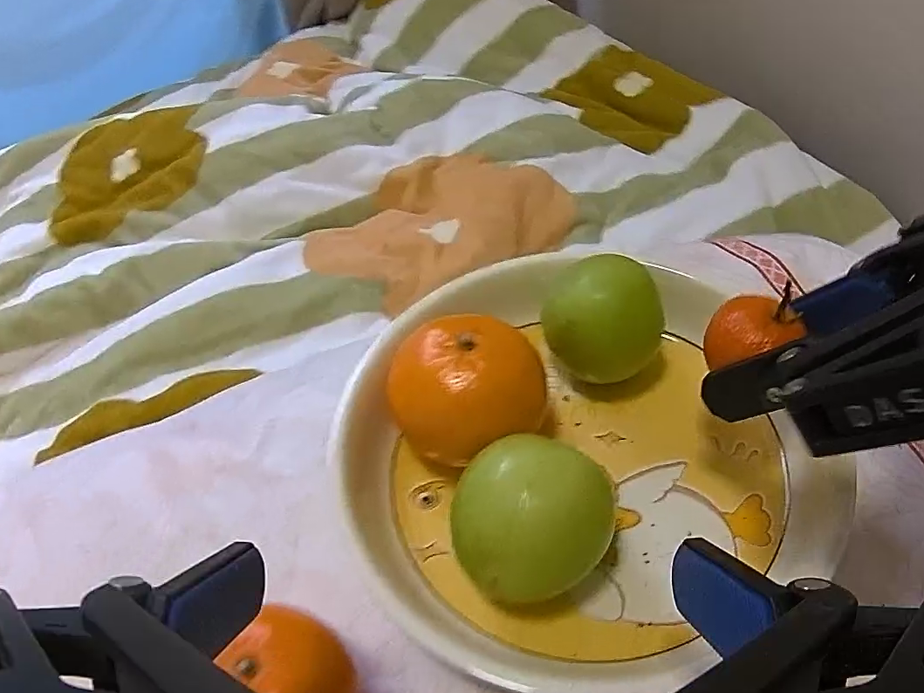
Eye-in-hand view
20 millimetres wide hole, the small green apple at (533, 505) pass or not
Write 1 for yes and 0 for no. 0
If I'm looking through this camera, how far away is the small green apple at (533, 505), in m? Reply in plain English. Relative to the camera, the small green apple at (533, 505) sits at a depth of 0.195 metres.
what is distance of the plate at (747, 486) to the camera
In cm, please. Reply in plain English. The plate at (747, 486) is at a depth of 24.0 centimetres.
